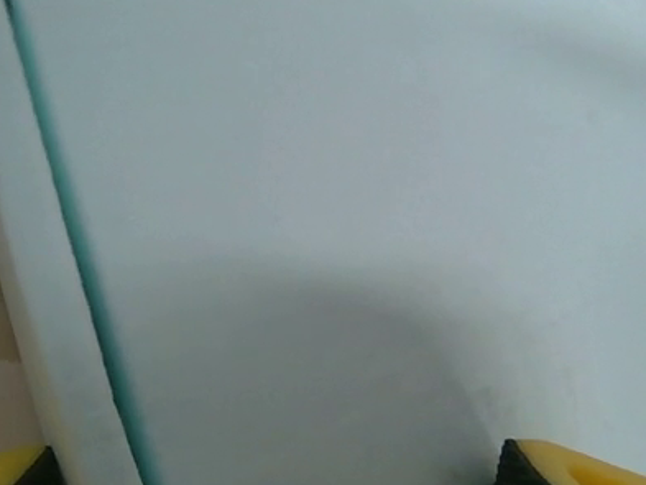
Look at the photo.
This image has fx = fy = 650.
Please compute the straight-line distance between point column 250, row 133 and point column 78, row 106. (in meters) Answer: 0.025
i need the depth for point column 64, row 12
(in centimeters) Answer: 8.5
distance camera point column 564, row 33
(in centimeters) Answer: 13.8
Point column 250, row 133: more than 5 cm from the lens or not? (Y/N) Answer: Y
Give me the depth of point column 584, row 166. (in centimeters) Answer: 13.2
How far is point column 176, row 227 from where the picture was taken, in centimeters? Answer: 8.6
